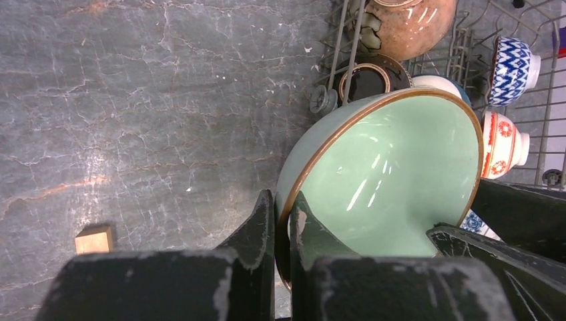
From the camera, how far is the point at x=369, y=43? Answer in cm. approx. 34.4 centimetres
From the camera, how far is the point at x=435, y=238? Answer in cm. approx. 16.1 centimetres
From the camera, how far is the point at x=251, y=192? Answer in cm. approx. 34.9 centimetres
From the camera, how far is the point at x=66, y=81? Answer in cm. approx. 26.9 centimetres
